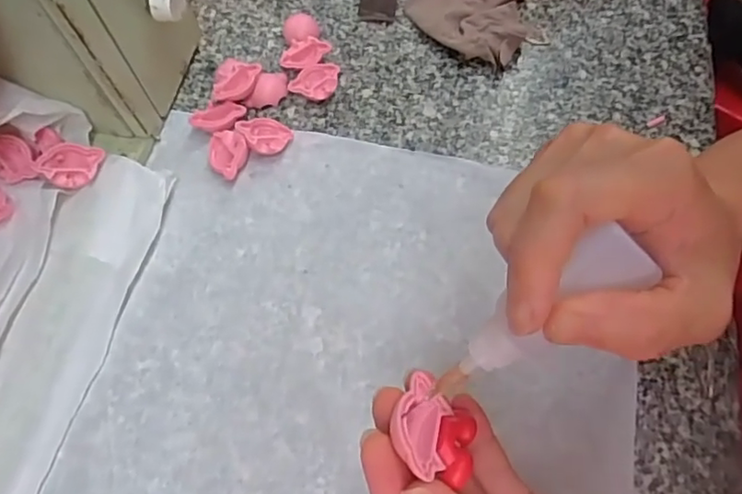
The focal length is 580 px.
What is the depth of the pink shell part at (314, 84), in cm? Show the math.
Edges: (288, 82), (338, 82)
True size ≈ 3.7 cm
Size in the image = 338 - 288 = 50 px
Depth = focal length * true size / size in the image = 580 * 3.7 / 50 = 42.9 cm
